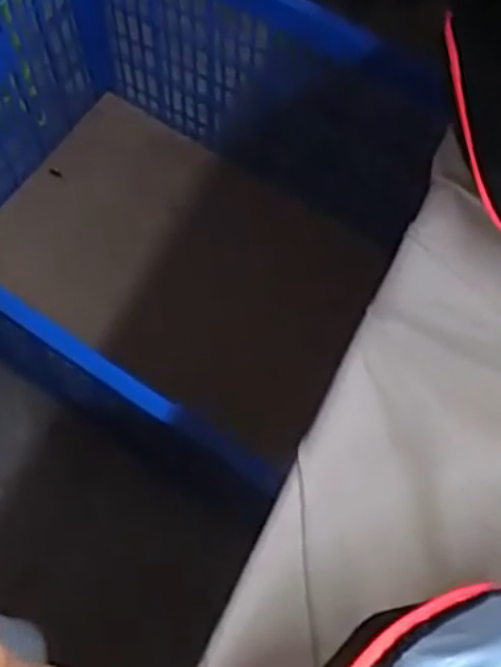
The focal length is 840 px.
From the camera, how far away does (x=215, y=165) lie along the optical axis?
1.535 meters

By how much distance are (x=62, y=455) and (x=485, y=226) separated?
82.5cm

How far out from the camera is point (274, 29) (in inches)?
47.78

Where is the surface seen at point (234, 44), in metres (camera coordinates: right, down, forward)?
(-0.026, -0.456, 1.295)

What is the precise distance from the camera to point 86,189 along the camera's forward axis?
1532 mm

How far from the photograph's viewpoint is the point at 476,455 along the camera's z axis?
0.677 metres

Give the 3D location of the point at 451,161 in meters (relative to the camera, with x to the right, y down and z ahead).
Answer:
(0.178, -0.154, 0.753)

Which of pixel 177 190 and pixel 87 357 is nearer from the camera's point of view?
pixel 87 357

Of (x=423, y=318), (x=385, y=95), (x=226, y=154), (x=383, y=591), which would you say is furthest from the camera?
(x=226, y=154)

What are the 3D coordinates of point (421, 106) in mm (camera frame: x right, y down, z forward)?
(240, -322, 1189)

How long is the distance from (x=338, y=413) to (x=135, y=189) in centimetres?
96.7

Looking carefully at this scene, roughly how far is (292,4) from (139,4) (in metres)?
0.351

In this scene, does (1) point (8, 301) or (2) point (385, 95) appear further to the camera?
(2) point (385, 95)

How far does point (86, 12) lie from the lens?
4.780 ft

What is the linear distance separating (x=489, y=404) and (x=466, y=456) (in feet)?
0.160

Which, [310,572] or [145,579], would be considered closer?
[310,572]

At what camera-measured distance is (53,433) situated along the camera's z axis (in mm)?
1345

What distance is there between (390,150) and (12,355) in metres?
0.682

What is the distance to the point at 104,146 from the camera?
1.523m

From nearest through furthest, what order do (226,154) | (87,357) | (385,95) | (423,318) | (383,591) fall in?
(383,591) → (423,318) → (87,357) → (385,95) → (226,154)

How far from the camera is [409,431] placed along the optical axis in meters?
0.680

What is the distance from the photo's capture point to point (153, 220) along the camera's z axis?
1552 mm

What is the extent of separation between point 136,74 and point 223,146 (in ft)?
0.704
